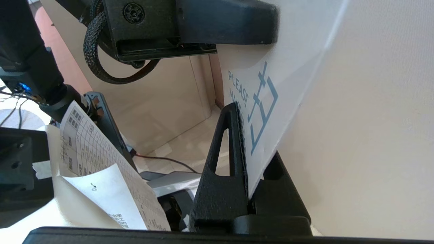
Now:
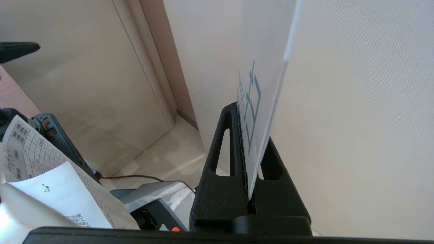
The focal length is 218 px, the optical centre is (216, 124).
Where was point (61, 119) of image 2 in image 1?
[108, 96]
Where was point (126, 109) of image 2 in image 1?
[168, 94]
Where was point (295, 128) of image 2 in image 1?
[346, 148]
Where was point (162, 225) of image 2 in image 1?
[187, 215]
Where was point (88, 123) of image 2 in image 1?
[131, 103]
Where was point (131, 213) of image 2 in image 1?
[160, 199]
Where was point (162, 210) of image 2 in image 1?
[188, 200]
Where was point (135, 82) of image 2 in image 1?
[180, 69]
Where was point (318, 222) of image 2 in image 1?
out of view
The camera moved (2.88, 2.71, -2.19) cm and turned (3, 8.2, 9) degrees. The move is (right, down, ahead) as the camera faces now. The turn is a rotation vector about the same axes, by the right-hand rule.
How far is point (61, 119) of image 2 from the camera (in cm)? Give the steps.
Same point in image 1: (108, 96)
Lens distortion: small
With the camera's turn undone = (108, 96) rotated by (-3, -8.2, -9) degrees = (64, 127)
Disparity in y = 127 − 119 = 8 px, too small to triangulate
Estimated depth ≈ 74.2 cm
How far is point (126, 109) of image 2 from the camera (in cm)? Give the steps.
Same point in image 1: (168, 94)
Lens distortion: small
With the camera's turn undone = (168, 94) rotated by (-3, -8.2, -9) degrees = (131, 115)
Disparity in y = 115 − 109 = 6 px, too small to triangulate
Estimated depth ≈ 93.1 cm
